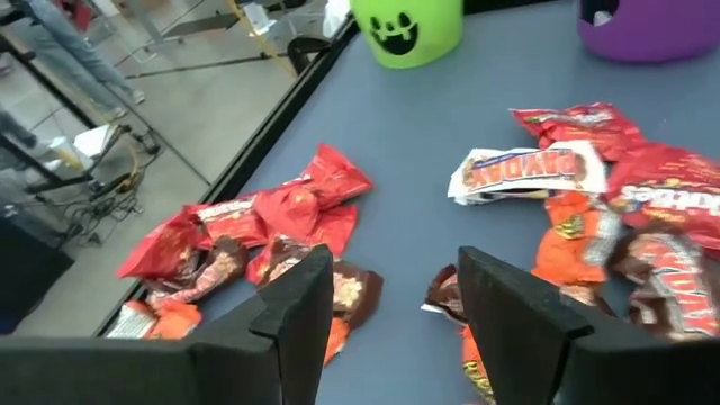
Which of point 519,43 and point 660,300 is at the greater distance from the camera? point 519,43
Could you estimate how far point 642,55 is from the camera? 29.2 cm
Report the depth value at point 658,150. 23.6 cm
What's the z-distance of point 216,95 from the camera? 284.8 cm
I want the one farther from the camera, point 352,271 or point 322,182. point 322,182
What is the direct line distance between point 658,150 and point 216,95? 305.2 cm
